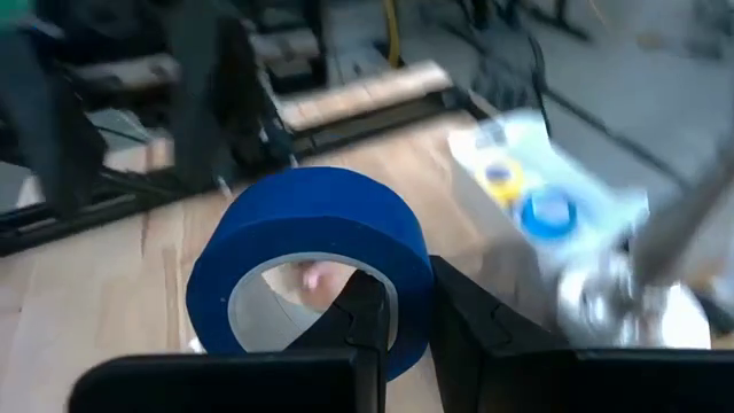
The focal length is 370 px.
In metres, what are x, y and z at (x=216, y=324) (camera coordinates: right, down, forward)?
(-0.038, 0.028, 0.089)

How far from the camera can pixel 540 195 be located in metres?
0.43

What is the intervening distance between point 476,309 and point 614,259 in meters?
0.39

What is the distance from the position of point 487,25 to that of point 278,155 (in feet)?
9.07

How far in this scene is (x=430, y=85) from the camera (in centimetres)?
70.9

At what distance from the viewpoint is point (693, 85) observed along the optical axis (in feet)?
7.28

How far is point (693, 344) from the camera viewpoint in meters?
0.32

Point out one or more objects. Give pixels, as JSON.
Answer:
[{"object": "blue tape roll", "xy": [310, 264]}]

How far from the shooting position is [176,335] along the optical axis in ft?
1.31

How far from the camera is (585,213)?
0.43 meters

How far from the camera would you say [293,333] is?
0.340 ft

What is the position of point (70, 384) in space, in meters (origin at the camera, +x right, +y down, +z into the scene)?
(-0.308, 0.180, 0.371)

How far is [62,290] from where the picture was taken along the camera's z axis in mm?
453

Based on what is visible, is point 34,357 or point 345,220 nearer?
point 345,220

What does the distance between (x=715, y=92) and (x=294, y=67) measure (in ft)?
9.47

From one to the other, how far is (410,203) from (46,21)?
0.41m

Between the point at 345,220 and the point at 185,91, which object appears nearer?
the point at 345,220

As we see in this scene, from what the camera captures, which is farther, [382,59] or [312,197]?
[382,59]
